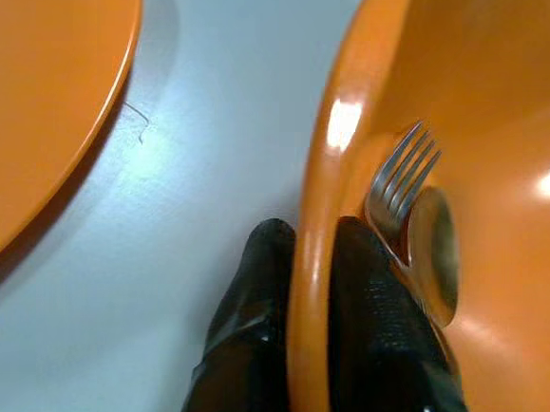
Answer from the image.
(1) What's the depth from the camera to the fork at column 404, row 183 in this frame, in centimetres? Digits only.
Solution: 12.3
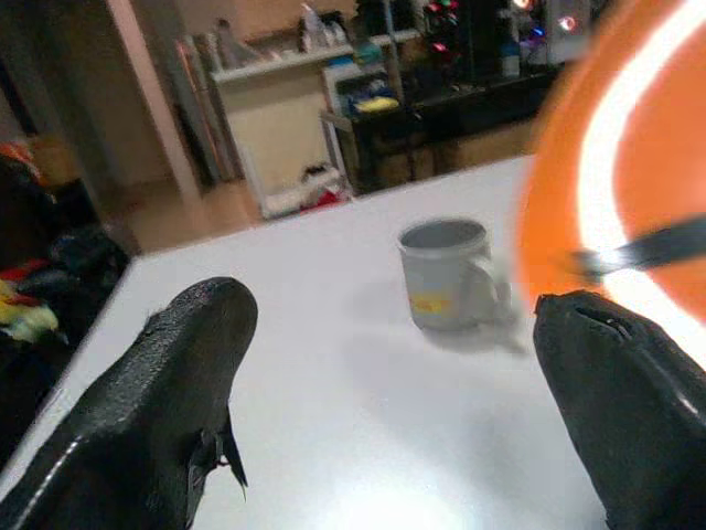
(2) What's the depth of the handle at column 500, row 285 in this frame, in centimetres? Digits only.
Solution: 37.3
